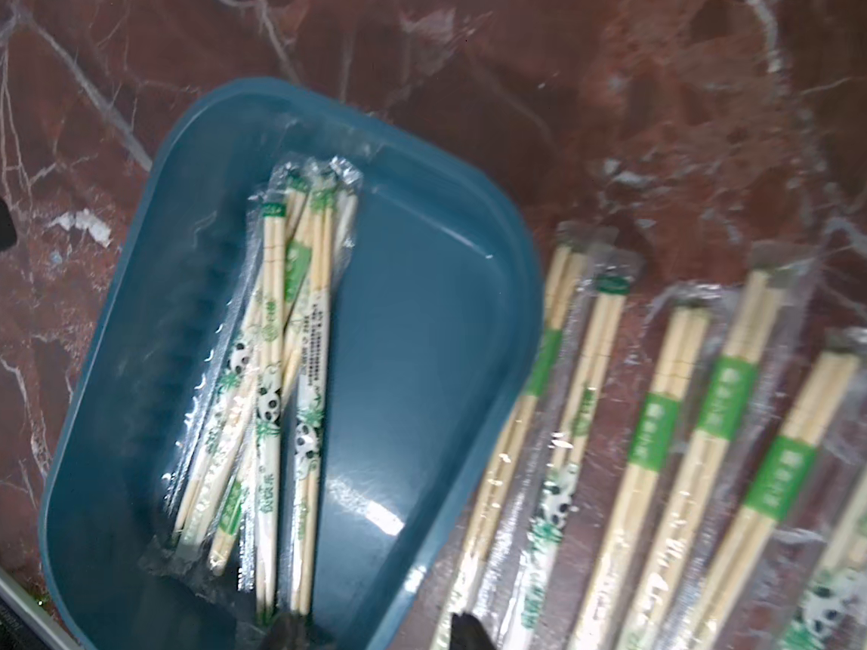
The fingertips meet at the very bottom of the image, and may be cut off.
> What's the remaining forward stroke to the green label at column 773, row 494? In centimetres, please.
about 7.9 cm
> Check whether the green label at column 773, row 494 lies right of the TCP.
yes
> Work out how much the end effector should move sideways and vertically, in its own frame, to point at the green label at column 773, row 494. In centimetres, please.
14.2 cm to the right; 3.8 cm down
